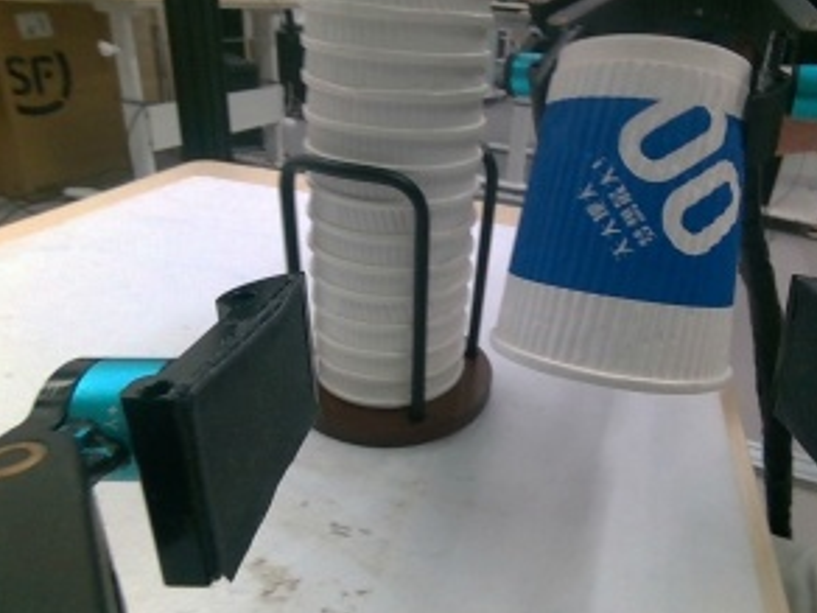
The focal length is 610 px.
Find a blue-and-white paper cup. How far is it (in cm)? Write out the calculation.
Pixel: (614, 317)
Edge pixels: (608, 385), (635, 39)
Size in pixels = √((635 - 608)² + (385 - 39)²) = 347 px
Real size ≈ 9.2 cm
Depth = focal length · real size / size in pixels = 610 · 9.2 / 347 = 16.2 cm
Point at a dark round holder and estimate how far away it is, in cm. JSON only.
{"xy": [373, 426], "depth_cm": 28.2}
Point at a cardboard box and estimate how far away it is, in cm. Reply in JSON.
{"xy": [29, 79], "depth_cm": 203.9}
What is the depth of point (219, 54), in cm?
131.1
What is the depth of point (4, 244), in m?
0.436
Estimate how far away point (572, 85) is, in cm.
17.1
